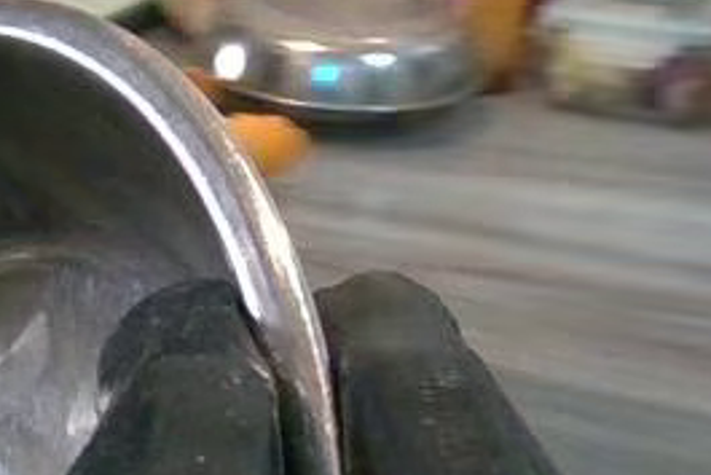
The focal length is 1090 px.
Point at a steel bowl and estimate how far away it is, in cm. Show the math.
Position in the image: (317, 49)
Edge pixels: (207, 50), (470, 50)
Apparent size = 470 − 207 = 263 px
Actual size ≈ 14.8 cm
Depth = focal length × actual size ÷ apparent size = 1090 × 14.8 ÷ 263 = 61.3 cm
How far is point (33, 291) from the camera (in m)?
0.16
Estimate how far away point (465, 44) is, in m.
0.62
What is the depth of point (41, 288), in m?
0.16
